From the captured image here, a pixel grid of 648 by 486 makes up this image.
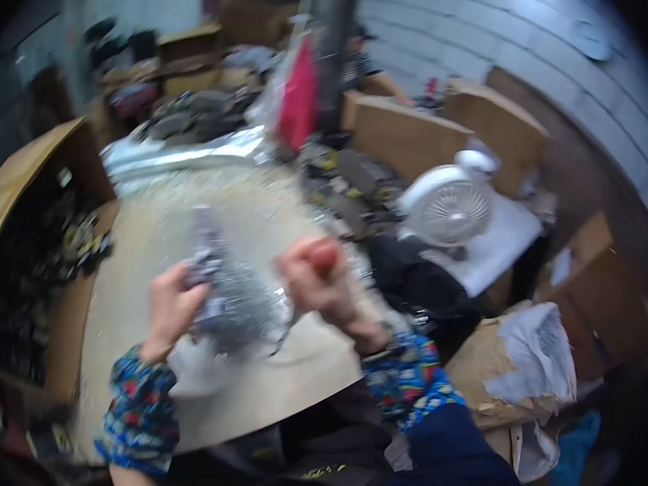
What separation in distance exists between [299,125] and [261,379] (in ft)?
1.981

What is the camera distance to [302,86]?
1.794 feet

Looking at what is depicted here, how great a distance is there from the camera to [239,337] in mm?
416

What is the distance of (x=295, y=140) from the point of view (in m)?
0.664

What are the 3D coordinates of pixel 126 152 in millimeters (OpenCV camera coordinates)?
(-769, -362, 698)

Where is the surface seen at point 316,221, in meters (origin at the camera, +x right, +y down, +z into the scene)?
(-0.020, -0.053, 0.616)

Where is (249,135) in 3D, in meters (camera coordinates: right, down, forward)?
(-0.241, -0.352, 0.732)

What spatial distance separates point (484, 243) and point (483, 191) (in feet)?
0.864

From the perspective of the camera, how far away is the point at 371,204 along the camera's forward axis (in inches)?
22.09

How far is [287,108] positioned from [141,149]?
0.613 meters

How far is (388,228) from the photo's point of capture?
567 mm

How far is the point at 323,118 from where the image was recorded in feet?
1.964

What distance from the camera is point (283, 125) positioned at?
2.081 feet

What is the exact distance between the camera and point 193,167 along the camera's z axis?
2.197 feet

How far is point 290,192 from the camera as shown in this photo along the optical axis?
2.264 ft

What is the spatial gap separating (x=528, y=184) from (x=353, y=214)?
0.978 metres

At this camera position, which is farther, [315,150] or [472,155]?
[315,150]

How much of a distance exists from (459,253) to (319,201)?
409 mm

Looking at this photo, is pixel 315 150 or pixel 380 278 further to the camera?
pixel 315 150

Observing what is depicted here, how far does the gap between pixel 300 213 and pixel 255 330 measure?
32.0 cm
